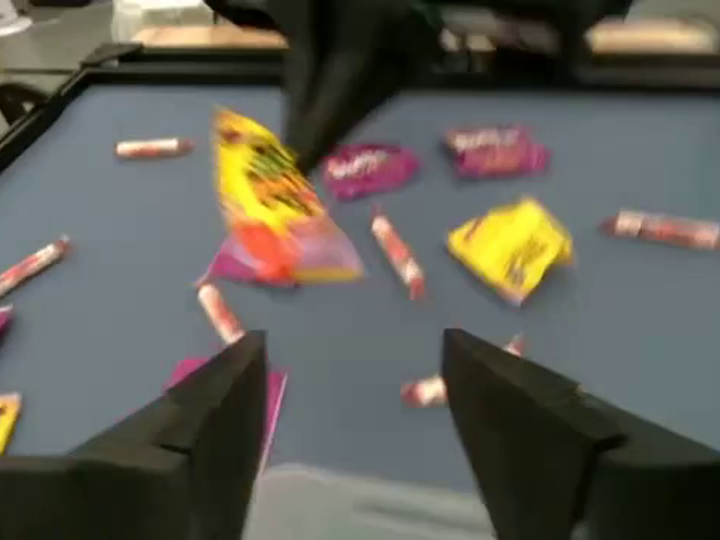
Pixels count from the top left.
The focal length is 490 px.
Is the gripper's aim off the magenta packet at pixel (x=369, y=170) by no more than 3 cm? No.
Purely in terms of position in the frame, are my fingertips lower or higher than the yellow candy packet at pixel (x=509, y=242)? Lower.
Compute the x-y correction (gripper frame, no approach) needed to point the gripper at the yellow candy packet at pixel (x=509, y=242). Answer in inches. 5.0 in right and 1.4 in down.
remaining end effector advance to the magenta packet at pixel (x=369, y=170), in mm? 334 mm.
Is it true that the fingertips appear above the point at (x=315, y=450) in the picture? Yes.
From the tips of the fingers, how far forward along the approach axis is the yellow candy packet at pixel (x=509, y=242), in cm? 22.2 cm.
